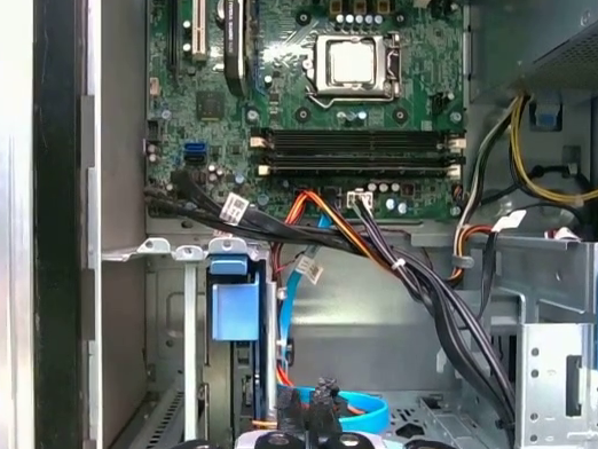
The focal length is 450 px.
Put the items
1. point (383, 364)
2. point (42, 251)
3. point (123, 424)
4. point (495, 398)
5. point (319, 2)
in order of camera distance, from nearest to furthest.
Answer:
point (42, 251)
point (495, 398)
point (123, 424)
point (319, 2)
point (383, 364)

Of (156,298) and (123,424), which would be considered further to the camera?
(156,298)

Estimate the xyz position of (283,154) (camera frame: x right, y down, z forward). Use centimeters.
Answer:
(-1.2, -5.3, 34.5)

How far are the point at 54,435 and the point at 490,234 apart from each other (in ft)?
0.885

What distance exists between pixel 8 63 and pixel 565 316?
429 mm

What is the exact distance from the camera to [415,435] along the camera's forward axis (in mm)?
319

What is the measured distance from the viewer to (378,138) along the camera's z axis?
351 mm

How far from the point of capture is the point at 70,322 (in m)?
0.190

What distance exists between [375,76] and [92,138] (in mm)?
230

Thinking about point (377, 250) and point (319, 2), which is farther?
point (319, 2)

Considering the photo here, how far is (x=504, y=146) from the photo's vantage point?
367 mm

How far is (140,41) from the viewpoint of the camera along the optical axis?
0.335 metres

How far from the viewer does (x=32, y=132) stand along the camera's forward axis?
188 millimetres

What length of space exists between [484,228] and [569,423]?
0.491 feet

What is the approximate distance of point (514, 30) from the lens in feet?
0.990

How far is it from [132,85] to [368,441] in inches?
11.37

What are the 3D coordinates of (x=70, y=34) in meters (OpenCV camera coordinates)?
(-0.098, -0.081, 0.190)

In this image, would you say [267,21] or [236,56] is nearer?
[236,56]

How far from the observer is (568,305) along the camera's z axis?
23.3 cm

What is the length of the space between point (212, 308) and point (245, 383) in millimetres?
41

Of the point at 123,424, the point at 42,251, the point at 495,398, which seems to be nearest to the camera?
the point at 42,251

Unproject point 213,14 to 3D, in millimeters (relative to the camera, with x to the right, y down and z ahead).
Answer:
(-66, -163, 349)

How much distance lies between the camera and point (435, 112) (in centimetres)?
35.5
